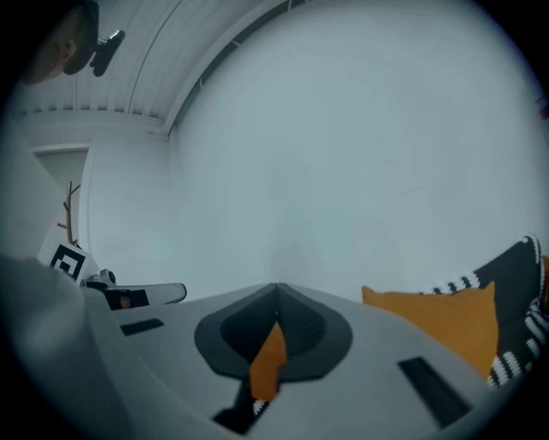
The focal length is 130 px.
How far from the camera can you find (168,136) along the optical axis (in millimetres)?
1256

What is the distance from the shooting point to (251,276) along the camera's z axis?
0.686 meters

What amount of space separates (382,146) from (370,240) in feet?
1.036

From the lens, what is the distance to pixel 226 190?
73.2cm

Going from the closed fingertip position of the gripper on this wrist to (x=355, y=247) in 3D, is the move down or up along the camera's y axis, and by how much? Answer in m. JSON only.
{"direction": "down", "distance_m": 0.044}

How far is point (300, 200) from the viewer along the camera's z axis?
19.70 inches

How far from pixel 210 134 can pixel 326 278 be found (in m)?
1.148

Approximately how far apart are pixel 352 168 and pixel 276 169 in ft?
1.002

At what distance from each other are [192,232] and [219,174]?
624mm

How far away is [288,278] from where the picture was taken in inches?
22.09

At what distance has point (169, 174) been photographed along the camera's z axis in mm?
1210

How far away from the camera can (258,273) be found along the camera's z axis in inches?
25.86

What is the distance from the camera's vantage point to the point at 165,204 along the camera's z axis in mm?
1116

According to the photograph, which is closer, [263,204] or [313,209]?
[313,209]

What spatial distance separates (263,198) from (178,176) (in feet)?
3.844

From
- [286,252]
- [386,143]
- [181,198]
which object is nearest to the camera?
[386,143]

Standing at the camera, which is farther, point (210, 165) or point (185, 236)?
point (185, 236)

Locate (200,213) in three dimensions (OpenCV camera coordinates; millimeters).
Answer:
(-595, -51, 930)

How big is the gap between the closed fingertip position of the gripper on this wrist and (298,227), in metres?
0.422

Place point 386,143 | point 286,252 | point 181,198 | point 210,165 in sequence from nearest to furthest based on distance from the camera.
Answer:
1. point 386,143
2. point 286,252
3. point 210,165
4. point 181,198

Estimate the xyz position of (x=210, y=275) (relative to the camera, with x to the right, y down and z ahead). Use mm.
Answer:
(-539, 454, 952)

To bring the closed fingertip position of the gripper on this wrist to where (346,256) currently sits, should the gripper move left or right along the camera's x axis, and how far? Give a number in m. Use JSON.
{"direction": "right", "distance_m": 0.258}

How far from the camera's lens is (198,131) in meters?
0.899

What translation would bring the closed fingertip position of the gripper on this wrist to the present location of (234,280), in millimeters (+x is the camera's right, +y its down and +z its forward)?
(-264, 340, 671)

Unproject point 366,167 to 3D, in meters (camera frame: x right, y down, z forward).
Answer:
(0.299, -0.175, 0.361)

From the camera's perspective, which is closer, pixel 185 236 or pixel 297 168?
pixel 297 168

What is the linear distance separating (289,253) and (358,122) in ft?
1.884
